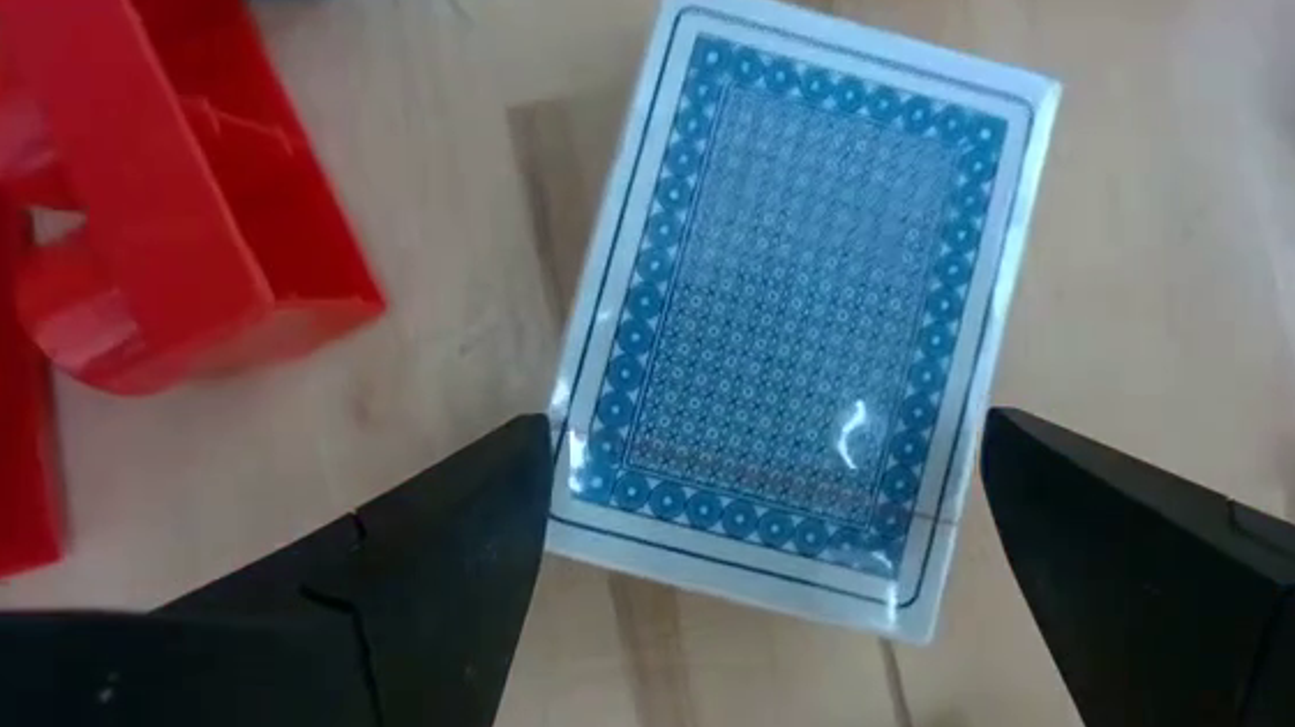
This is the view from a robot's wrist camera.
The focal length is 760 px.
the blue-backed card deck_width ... 6.4 centimeters
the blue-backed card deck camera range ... 11.4 centimeters
